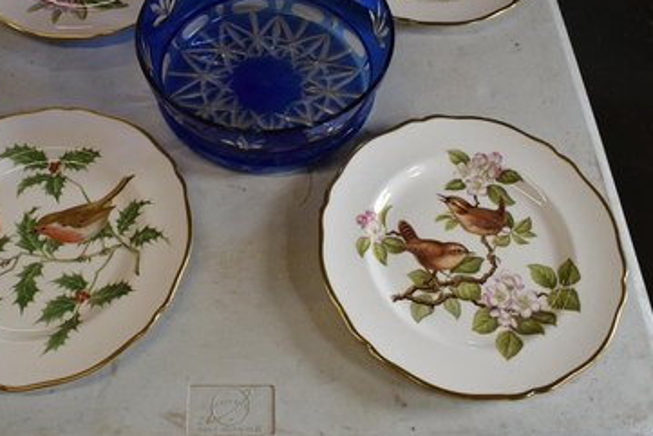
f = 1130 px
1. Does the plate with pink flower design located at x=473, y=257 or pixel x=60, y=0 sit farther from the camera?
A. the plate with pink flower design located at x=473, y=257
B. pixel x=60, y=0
B
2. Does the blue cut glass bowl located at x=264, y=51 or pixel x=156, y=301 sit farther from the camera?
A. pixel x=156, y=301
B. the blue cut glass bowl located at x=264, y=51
B
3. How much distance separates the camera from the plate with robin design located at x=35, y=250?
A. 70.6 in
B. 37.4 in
B
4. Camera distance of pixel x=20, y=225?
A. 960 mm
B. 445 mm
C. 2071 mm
A
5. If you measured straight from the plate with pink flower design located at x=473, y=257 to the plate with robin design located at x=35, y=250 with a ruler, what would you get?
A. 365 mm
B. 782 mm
A
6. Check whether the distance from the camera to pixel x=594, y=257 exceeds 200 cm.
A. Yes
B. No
B
